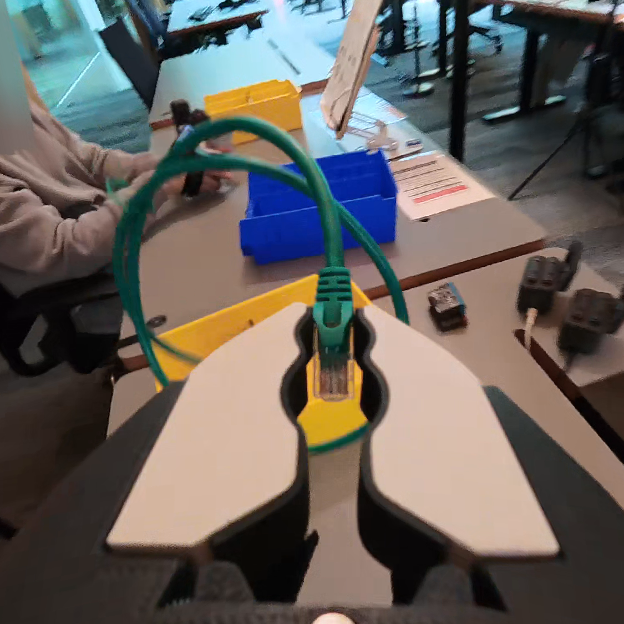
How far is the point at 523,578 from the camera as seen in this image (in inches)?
2.27

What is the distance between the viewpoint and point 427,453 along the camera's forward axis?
7.7 cm

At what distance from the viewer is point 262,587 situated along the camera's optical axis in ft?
1.401

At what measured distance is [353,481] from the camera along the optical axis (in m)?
0.494

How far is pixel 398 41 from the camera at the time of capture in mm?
4377

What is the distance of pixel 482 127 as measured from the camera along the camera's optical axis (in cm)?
294.6

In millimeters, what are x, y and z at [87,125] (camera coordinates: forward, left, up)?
(4450, 2071, 1725)

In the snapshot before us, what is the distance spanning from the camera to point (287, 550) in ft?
0.240

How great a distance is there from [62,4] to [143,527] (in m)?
6.882

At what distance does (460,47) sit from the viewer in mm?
1339

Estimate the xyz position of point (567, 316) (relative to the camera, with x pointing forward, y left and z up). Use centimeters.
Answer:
(54.8, -32.8, -0.8)

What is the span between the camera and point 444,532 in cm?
6.4

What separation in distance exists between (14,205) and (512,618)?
1.057 metres

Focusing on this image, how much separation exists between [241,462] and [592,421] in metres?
0.560

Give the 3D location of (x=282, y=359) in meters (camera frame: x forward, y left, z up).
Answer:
(0.104, 0.006, -0.012)
